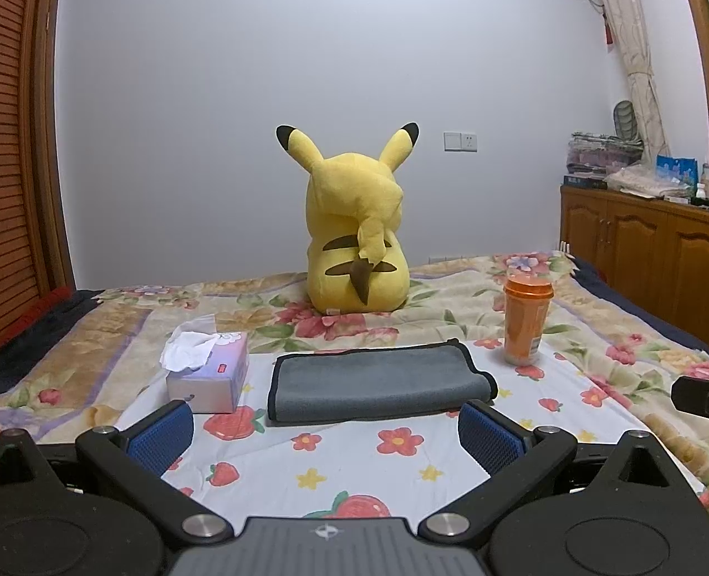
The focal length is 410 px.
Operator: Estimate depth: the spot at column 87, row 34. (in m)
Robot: 1.446 meters
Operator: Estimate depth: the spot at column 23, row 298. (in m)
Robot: 0.733 meters
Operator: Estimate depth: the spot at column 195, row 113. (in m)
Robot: 1.677 meters
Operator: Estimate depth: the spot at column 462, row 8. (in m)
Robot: 1.682 meters
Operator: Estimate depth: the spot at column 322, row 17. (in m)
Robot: 1.629 meters
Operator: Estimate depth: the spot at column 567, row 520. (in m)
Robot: 0.055 meters
